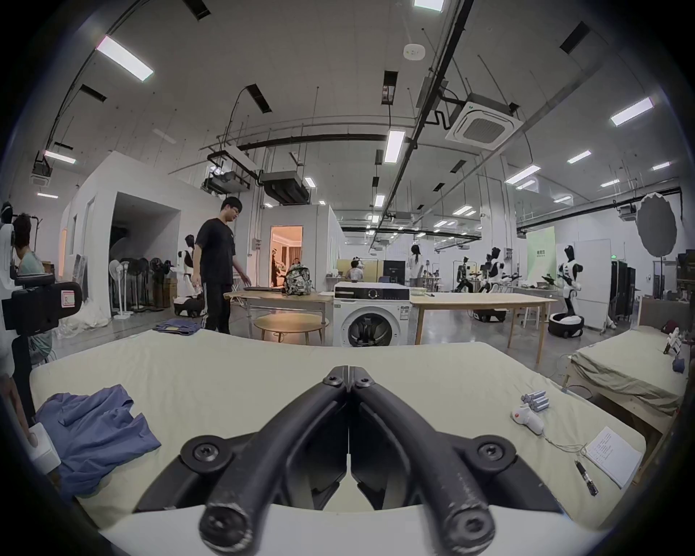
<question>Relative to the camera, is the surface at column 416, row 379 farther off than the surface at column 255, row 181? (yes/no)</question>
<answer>No</answer>
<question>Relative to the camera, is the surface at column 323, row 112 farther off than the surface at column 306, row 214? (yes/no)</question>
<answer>No</answer>
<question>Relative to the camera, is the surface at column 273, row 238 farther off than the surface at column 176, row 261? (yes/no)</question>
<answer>Yes</answer>
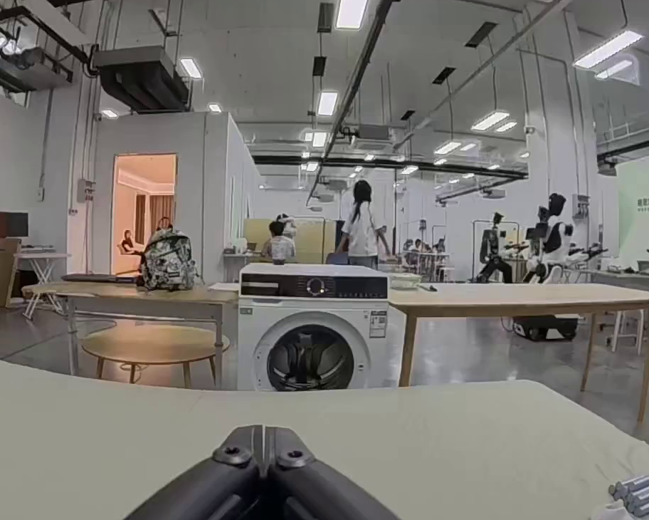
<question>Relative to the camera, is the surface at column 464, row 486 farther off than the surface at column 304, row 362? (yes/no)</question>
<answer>No</answer>
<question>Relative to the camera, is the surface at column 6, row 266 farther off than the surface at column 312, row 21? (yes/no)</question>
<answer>No</answer>
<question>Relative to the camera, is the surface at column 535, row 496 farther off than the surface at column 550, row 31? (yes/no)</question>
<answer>No</answer>
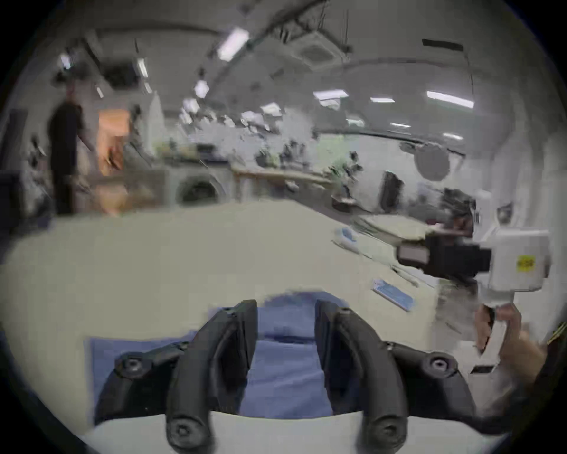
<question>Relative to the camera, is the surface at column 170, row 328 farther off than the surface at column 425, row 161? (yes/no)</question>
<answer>No</answer>
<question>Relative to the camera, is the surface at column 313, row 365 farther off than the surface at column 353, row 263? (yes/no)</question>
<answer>No</answer>
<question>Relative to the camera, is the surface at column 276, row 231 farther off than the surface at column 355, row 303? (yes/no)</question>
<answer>Yes</answer>
